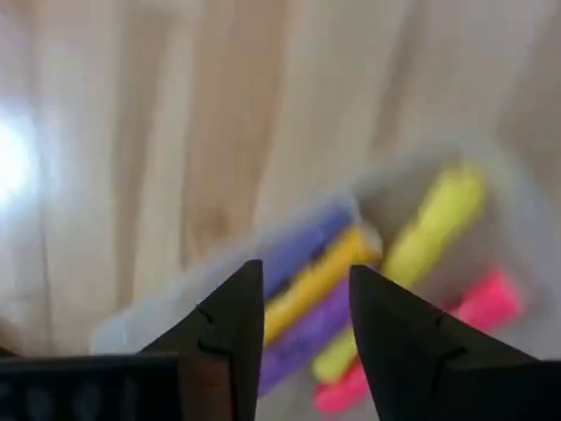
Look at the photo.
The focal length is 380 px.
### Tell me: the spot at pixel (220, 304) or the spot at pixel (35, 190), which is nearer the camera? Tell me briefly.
Should be the spot at pixel (220, 304).

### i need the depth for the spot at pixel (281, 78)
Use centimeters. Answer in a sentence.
The spot at pixel (281, 78) sits about 17.1 centimeters away.

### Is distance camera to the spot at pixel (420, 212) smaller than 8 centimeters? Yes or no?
no

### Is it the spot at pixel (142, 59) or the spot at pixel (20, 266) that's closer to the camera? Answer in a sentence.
The spot at pixel (142, 59) is closer to the camera.

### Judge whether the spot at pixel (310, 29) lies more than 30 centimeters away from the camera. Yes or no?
no

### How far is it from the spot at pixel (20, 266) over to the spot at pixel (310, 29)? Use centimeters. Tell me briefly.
25.6 centimeters or so.

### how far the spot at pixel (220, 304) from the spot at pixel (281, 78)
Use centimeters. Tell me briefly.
Straight line: 12.3 centimeters.

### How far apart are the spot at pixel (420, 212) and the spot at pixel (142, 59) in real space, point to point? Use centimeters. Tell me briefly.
Around 15.3 centimeters.

